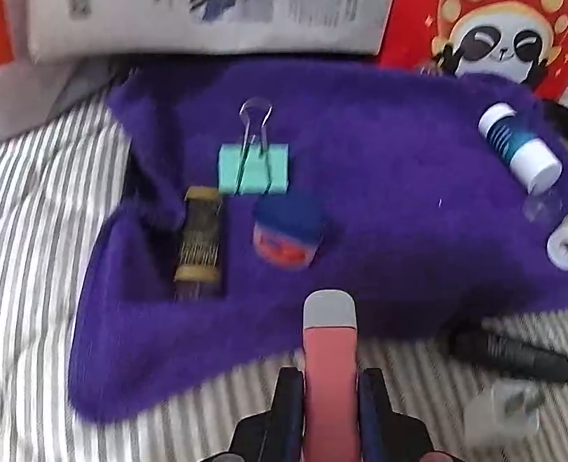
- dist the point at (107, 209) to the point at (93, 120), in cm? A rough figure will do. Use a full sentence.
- The actual distance between the point at (107, 209) and the point at (93, 120) is close to 10 centimetres.
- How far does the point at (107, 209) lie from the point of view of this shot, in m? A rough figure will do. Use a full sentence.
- The distance from the camera to the point at (107, 209) is 0.25 metres.
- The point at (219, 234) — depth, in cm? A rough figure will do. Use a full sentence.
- In this image, the depth of the point at (219, 234) is roughly 23 centimetres.
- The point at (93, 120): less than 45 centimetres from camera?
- Yep.
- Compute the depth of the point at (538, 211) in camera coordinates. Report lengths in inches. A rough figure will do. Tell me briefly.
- The point at (538, 211) sits 11 inches from the camera.
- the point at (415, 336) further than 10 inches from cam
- Nope.
